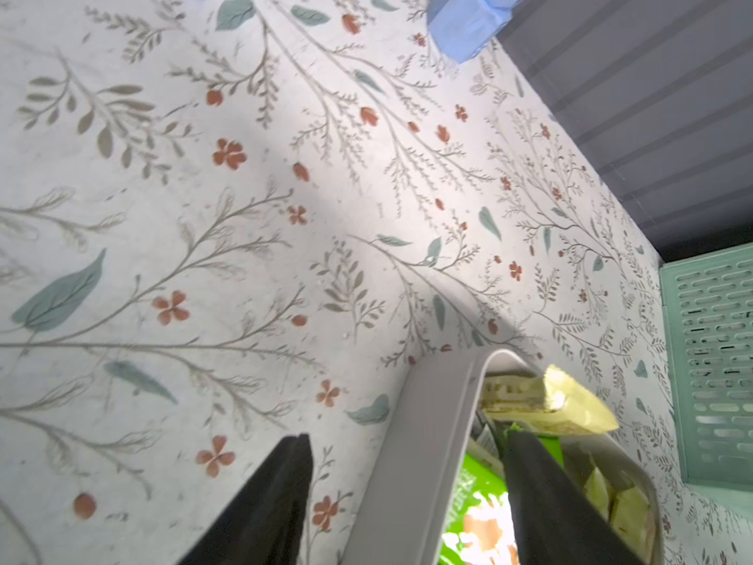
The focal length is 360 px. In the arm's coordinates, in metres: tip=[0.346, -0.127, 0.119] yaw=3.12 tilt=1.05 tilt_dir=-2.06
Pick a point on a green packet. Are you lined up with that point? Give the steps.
Green packet: pixel (477, 537)
Where the gripper would land if it went straight down: (270, 438)
Gap right in the image: about 0.097 m
Gap up in the image: about -0.043 m
Image right, in the arm's axes = (cos(yaw), sin(yaw)) = (cos(3.12), sin(3.12)) = (-1.000, 0.022)
Image up, in the arm's axes = (-sin(yaw), cos(yaw)) = (-0.022, -1.000)
Move = gap right * image right + gap up * image up = 0.097 * (-1.000, 0.022) + (-0.043) * (-0.022, -1.000) = (-0.096, 0.045) m
Goal = tip + move = (0.346, -0.127) + (-0.096, 0.045) = (0.250, -0.082) m
Distance to move = sqrt((-0.096)^2 + 0.045^2) = 0.106 m
Lined up (within 0.02 m)? 0.106 >= 0.02, so no
